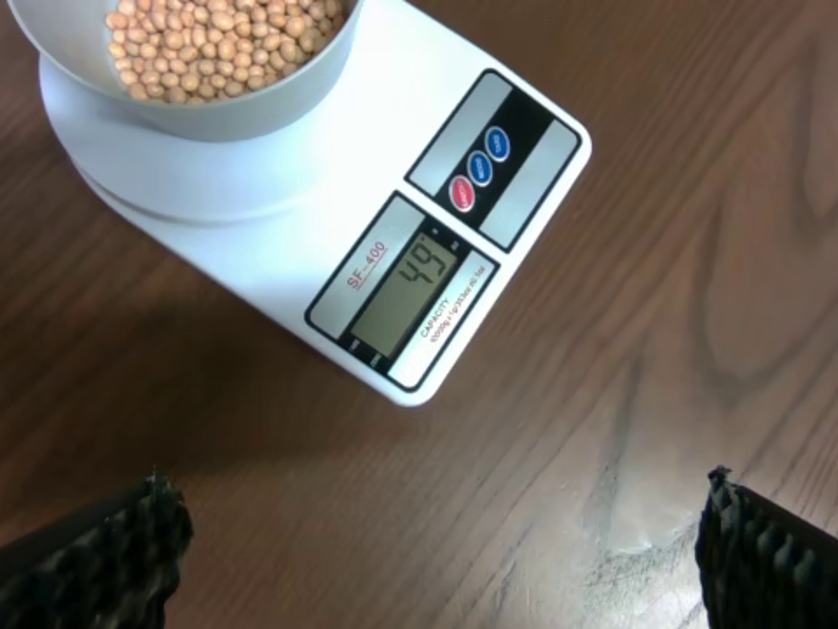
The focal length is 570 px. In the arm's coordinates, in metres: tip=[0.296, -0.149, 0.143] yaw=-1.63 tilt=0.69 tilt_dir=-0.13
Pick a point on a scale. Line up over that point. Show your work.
Scale: pixel (364, 217)
Where the gripper would land: (423, 474)
Offset right in the picture ≈ -0.028 m
Offset up in the picture ≈ 0.104 m
Picture right, in the arm's axes = (cos(yaw), sin(yaw)) = (cos(-1.63), sin(-1.63)) = (-0.059, -0.998)
Picture up, in the arm's axes = (-sin(yaw), cos(yaw)) = (0.998, -0.059)
Move = offset right × picture right + offset up × picture up = -0.028 × (-0.059, -0.998) + 0.104 × (0.998, -0.059) = (0.105, 0.022) m
Goal = tip + move = (0.296, -0.149) + (0.105, 0.022) = (0.401, -0.127) m
Distance to move = √(0.105² + 0.022²) = 0.107 m
Lined up before the move (within 0.02 m)? 0.107 ≥ 0.02, so no
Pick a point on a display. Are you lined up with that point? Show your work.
Display: pixel (421, 271)
Where the gripper would land: (423, 474)
Offset right in the picture ≈ -0.003 m
Offset up in the picture ≈ 0.082 m
Picture right, in the arm's axes = (cos(yaw), sin(yaw)) = (cos(-1.63), sin(-1.63)) = (-0.059, -0.998)
Picture up, in the arm's axes = (-sin(yaw), cos(yaw)) = (0.998, -0.059)
Move = offset right × picture right + offset up × picture up = -0.003 × (-0.059, -0.998) + 0.082 × (0.998, -0.059) = (0.082, -0.002) m
Goal = tip + move = (0.296, -0.149) + (0.082, -0.002) = (0.378, -0.151) m
Distance to move = √(0.082² + (-0.002)²) = 0.082 m
Lined up (within 0.02 m)? 0.082 ≥ 0.02, so no
